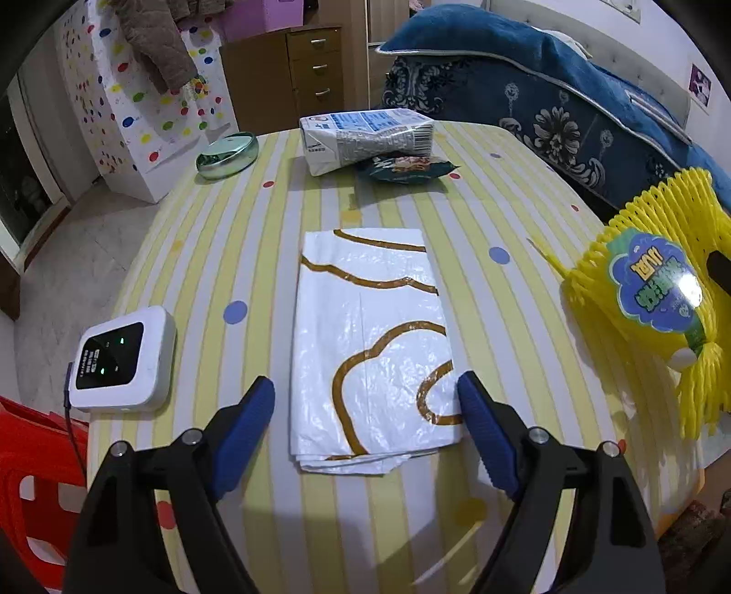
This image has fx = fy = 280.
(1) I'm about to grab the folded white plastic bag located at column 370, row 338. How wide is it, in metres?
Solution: Probably around 0.072 metres.
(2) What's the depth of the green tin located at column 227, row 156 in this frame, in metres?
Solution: 0.221 metres from the camera.
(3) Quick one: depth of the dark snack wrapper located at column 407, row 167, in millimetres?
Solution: Somewhere near 179 millimetres.
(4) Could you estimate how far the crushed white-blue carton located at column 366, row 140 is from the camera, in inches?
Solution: About 7.2 inches.
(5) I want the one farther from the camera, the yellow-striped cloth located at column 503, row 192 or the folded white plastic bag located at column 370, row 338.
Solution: Looks like the yellow-striped cloth.
